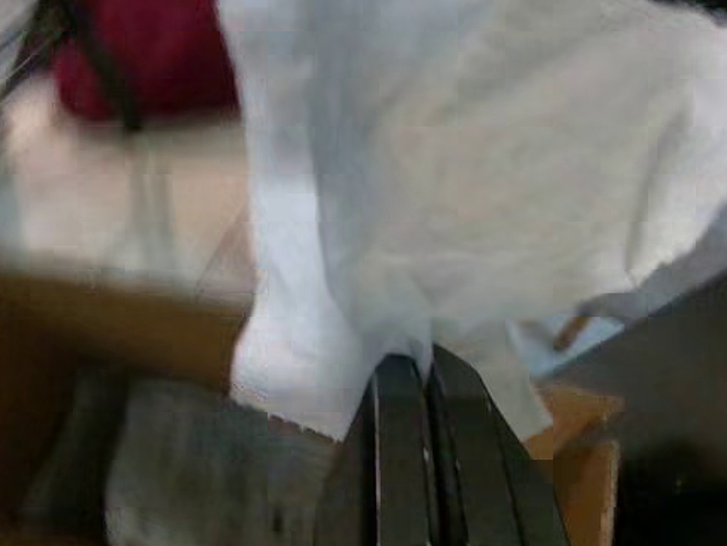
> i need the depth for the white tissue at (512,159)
12.6 cm.
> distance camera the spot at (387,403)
8.4 cm.
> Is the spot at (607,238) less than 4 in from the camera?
No.
